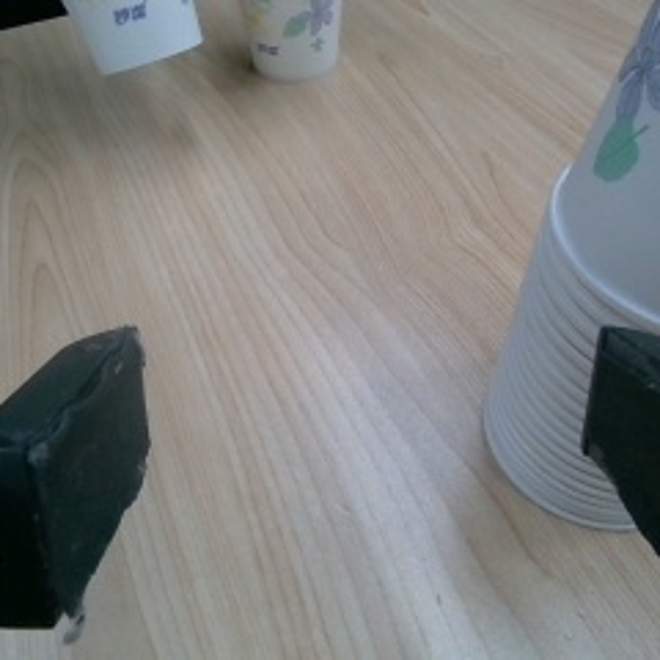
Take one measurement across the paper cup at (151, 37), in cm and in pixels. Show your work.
Actual size ~ 5.4 cm
Endpoints: (83, 37), (199, 37)
Size in pixels = 199 - 83 = 116 px
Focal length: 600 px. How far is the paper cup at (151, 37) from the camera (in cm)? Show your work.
Distance = focal length * actual size / size in pixels = 600 * 5.4 / 116 = 27.9 cm
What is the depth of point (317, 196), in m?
0.296
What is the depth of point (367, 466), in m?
0.206
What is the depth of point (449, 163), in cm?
30.7
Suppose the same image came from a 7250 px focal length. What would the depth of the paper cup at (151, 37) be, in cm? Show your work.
Distance = focal length * actual size / size in pixels = 7250 * 5.4 / 116 = 337.5 cm
